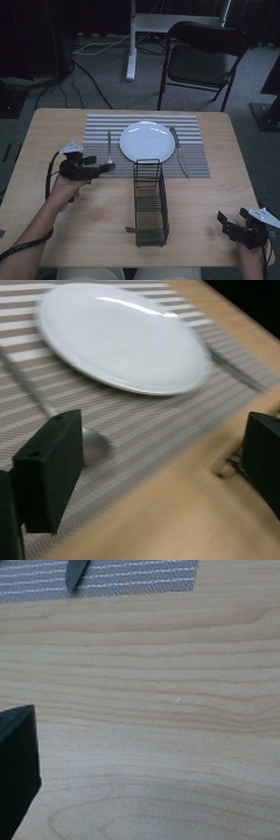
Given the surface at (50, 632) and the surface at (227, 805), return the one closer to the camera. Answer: the surface at (227, 805)
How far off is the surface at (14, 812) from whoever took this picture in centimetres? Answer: 8.4 centimeters
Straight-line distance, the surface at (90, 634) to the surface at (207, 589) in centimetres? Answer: 7.4 centimeters
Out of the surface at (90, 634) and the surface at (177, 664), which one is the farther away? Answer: the surface at (90, 634)
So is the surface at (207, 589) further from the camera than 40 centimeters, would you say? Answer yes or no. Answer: no
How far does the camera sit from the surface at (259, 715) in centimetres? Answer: 14.7 centimeters
